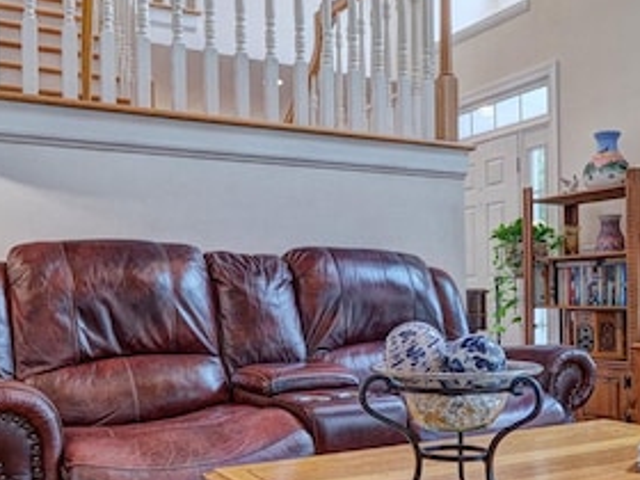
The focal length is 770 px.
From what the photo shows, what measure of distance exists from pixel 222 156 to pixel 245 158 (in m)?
0.10

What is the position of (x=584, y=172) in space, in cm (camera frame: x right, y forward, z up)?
(169, 481, 43)

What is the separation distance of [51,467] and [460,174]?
7.86 ft

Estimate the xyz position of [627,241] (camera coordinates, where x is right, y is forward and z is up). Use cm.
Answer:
(171, 416, -1)

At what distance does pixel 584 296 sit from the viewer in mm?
4529

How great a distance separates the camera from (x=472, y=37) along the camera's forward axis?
634 centimetres

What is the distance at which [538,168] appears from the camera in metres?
5.66

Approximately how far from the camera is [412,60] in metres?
3.67

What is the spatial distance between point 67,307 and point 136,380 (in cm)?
31

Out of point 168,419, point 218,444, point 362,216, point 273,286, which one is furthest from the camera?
point 362,216

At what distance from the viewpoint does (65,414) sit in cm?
230

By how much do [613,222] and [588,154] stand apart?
2.61ft

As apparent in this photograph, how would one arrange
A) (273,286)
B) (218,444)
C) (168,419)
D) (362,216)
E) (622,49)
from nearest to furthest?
1. (218,444)
2. (168,419)
3. (273,286)
4. (362,216)
5. (622,49)

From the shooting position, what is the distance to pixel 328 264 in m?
2.95

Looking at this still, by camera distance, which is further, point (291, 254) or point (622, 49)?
point (622, 49)

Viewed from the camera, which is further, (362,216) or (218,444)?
(362,216)

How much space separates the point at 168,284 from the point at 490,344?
1.56 m

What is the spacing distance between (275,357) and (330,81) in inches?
52.6

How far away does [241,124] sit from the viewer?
3147 mm

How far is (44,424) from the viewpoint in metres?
1.79

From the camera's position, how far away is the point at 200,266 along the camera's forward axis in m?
2.75

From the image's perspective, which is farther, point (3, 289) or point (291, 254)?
point (291, 254)

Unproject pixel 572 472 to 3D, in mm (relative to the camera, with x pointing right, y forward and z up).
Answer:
(481, 1406, -441)
